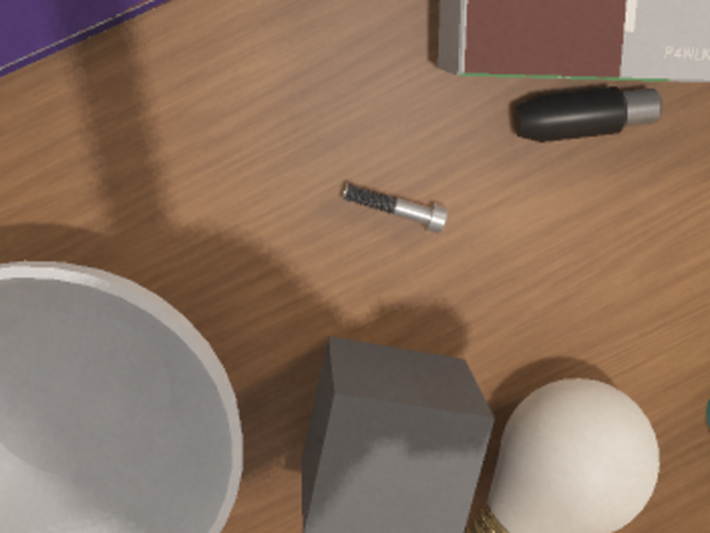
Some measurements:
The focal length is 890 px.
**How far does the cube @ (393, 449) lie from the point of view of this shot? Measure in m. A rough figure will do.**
0.26 m

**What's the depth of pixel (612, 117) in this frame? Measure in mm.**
274 mm

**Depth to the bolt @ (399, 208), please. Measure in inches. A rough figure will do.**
11 in

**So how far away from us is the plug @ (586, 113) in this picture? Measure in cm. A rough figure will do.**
27 cm

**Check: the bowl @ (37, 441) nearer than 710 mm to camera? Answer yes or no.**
Yes

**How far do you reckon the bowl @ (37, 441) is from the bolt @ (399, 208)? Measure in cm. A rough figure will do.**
14 cm

